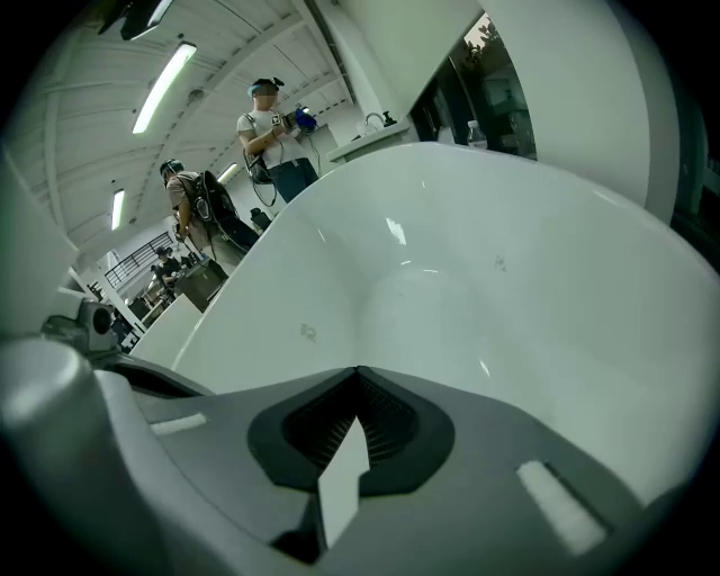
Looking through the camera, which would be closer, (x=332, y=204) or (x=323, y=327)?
(x=323, y=327)

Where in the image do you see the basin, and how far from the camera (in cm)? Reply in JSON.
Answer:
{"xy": [473, 294], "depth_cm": 47.6}

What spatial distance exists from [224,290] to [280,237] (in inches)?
11.55

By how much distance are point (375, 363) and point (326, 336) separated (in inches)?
7.34

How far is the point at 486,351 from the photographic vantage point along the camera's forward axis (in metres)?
0.364

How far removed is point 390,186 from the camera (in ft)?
2.383

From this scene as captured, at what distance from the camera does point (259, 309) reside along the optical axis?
1.199 feet

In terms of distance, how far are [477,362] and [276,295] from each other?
0.567 metres

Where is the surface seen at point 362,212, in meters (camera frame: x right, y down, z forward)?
(0.017, -0.368, 0.811)

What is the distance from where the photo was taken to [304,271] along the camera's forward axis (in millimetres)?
572

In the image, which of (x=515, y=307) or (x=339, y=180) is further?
(x=339, y=180)

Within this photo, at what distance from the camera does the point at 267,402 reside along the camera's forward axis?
61 millimetres

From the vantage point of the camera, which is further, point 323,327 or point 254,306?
point 323,327

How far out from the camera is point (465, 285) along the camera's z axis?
52.8cm

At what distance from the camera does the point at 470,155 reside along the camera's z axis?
31.9cm

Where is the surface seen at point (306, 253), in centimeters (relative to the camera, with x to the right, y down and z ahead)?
(-20.2, -12.2, 62.8)

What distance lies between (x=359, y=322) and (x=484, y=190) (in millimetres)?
601

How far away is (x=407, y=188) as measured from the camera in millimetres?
676
